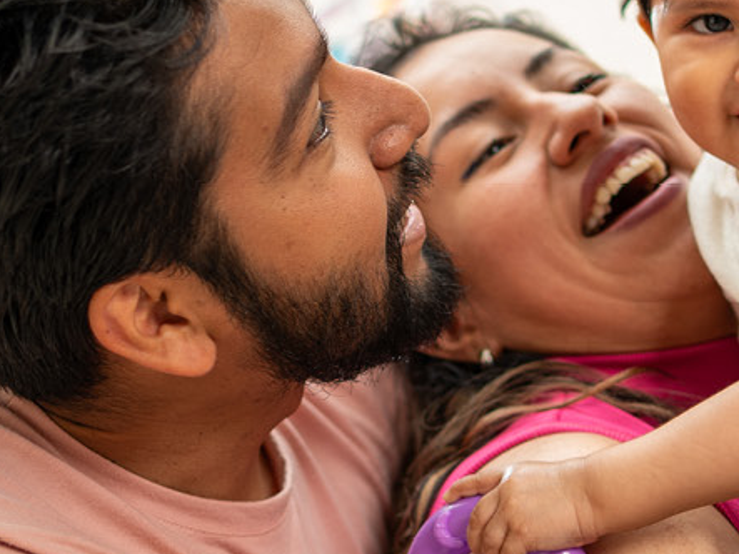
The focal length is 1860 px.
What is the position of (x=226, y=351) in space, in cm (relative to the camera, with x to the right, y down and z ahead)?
(-9, 5, 116)

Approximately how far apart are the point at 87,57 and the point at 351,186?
7.8 inches

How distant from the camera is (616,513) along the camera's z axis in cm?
102

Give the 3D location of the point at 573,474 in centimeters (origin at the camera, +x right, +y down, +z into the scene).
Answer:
(11, 11, 103)

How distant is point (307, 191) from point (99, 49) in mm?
166

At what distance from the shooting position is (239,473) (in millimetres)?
1249

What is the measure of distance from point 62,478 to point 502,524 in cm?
27

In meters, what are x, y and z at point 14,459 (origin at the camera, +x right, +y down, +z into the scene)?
(-0.21, 0.11, 1.09)

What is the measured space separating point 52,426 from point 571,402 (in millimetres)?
337

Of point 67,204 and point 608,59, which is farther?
point 608,59

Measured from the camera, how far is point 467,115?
1422mm

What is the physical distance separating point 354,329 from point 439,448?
163 mm

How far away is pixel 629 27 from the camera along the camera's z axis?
2.42 m

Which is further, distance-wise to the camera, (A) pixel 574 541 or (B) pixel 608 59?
(B) pixel 608 59

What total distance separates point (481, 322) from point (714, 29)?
0.37 m

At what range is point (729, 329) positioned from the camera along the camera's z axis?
140 cm

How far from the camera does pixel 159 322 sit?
1148mm

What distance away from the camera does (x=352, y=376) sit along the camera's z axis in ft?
3.98

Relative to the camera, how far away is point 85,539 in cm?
107

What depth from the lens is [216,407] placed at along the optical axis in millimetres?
1201
